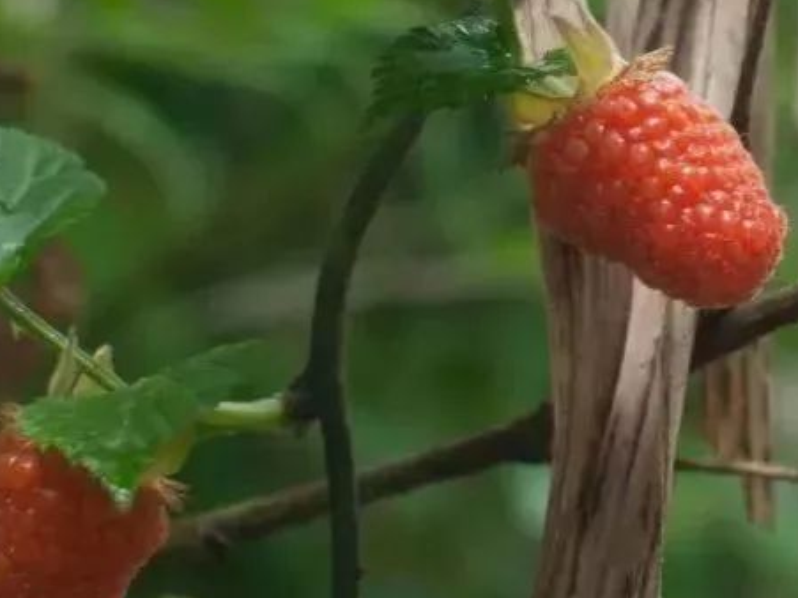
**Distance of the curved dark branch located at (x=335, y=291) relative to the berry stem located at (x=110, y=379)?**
0.020 metres

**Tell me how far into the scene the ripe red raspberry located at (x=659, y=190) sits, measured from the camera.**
0.210 metres

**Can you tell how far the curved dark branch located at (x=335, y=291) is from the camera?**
0.217 metres

